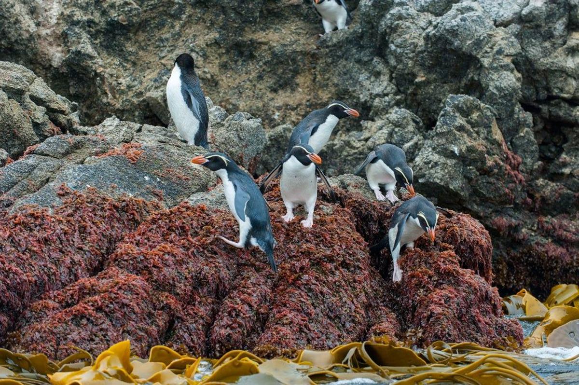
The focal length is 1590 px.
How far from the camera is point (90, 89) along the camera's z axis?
22.5 m

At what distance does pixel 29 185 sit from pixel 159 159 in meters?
1.74

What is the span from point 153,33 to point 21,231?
1103 cm

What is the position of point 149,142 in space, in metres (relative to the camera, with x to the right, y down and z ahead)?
(-1.42, -0.51, 16.15)

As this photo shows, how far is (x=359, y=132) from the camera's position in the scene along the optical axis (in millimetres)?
20543

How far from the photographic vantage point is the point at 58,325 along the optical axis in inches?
445

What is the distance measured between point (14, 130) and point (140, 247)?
4231mm

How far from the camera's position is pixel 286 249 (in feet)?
45.6

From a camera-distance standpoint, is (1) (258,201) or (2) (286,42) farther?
(2) (286,42)

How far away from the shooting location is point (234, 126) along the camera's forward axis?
18.6 m

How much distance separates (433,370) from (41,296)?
3268 mm

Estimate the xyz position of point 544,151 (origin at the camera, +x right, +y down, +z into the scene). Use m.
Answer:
(3.35, -0.54, 20.92)

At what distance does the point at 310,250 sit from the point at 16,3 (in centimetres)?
944

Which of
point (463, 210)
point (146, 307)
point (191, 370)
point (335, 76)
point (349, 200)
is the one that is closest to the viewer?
point (191, 370)

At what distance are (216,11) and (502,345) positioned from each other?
11.2 m

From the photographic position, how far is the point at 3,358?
10399 millimetres

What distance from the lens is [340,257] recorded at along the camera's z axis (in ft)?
44.6

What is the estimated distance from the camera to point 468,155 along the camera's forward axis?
61.0 feet

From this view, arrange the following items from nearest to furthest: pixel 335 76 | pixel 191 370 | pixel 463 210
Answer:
pixel 191 370, pixel 463 210, pixel 335 76

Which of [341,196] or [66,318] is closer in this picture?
[66,318]

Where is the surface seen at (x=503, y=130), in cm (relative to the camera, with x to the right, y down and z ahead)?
(270, -79, 2003)

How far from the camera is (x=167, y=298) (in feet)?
40.3

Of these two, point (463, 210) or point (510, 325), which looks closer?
point (510, 325)
